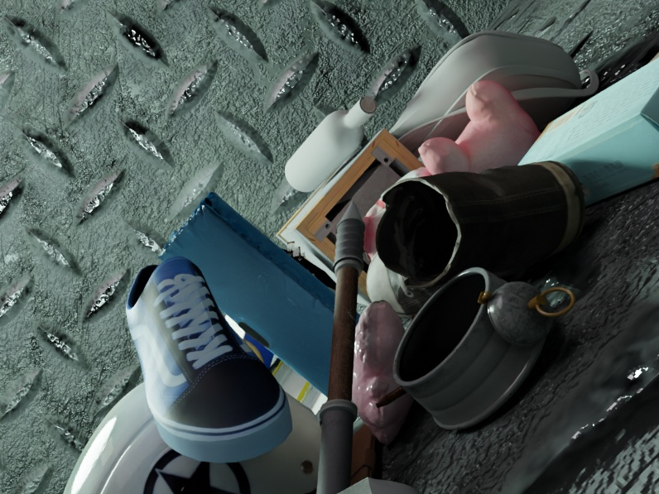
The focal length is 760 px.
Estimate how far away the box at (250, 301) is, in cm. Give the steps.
Edge pixels: (167, 241), (329, 373)
Physical size parallel to the image plane ≈ 19.6 cm
Size in the image = √((329 - 167)² + (373 - 241)²) = 209 px
Depth = focal length · physical size / size in the image = 760 · 19.6 / 209 = 71.3 cm
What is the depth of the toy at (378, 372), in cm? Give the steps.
Edge pixels: (370, 303), (388, 444)
Physical size parallel to the image plane ≈ 10.6 cm
Size in the image = √((388 - 370)² + (444 - 303)²) = 142 px
Depth = focal length · physical size / size in the image = 760 · 10.6 / 142 = 56.7 cm
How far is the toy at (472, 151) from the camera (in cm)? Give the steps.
Edge pixels: (508, 90), (368, 255)
Physical size parallel to the image plane ≈ 21.0 cm
Size in the image = √((508 - 368)² + (255 - 90)²) = 216 px
Depth = focal length · physical size / size in the image = 760 · 21.0 / 216 = 73.9 cm
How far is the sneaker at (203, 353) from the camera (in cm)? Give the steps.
Edge pixels: (140, 271), (267, 453)
Physical size parallel to the image plane ≈ 16.0 cm
Size in the image = √((267 - 140)² + (453 - 271)²) = 222 px
Depth = focal length · physical size / size in the image = 760 · 16.0 / 222 = 54.8 cm
